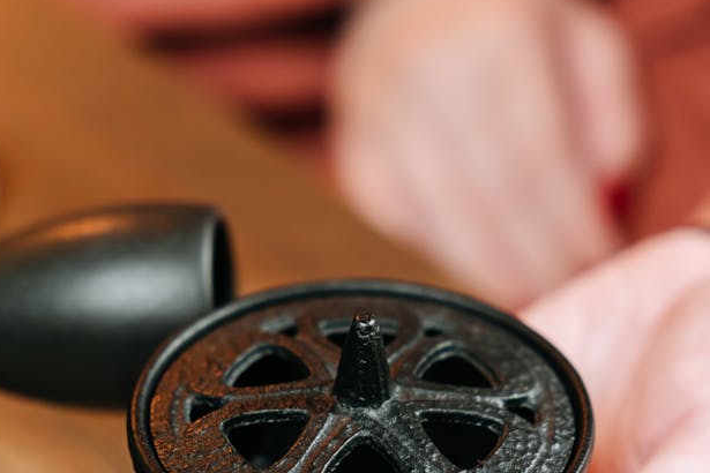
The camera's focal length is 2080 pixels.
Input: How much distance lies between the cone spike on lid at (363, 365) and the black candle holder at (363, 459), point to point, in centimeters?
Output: approximately 2.2cm
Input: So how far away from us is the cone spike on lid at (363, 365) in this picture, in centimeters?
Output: approximately 37.8cm
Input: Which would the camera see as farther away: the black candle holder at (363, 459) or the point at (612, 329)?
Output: the point at (612, 329)
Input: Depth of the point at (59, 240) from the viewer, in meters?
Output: approximately 0.442m
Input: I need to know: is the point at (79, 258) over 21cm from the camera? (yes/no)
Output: yes
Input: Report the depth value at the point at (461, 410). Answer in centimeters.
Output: approximately 38.7cm
